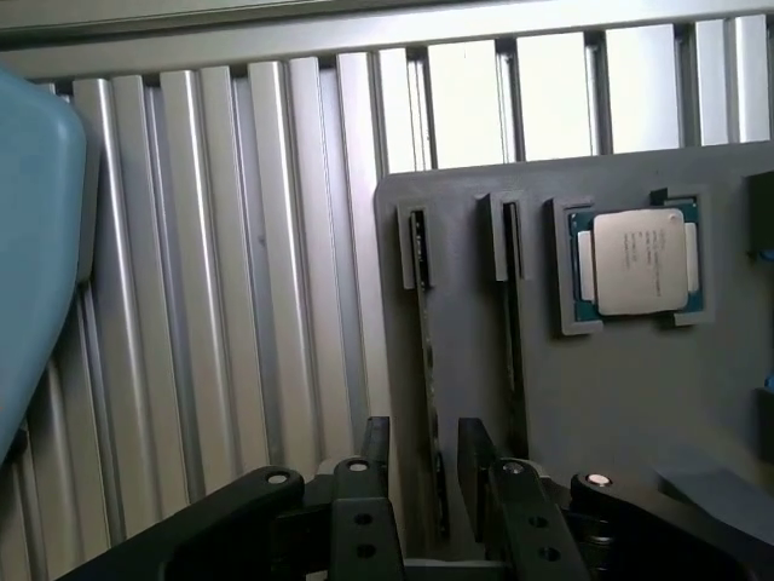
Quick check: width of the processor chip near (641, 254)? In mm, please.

Best guess: 38mm.

